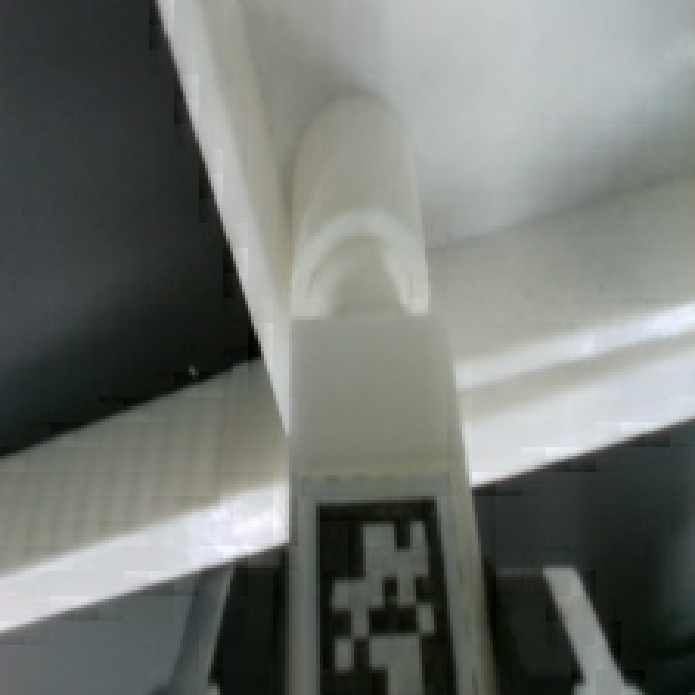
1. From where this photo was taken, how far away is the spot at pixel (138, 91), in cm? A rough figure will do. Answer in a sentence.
The camera is 12 cm from the spot at pixel (138, 91).
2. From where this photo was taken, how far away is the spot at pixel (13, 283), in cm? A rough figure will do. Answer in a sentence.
The camera is 15 cm from the spot at pixel (13, 283).
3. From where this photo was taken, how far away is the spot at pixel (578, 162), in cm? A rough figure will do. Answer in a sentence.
The camera is 14 cm from the spot at pixel (578, 162).
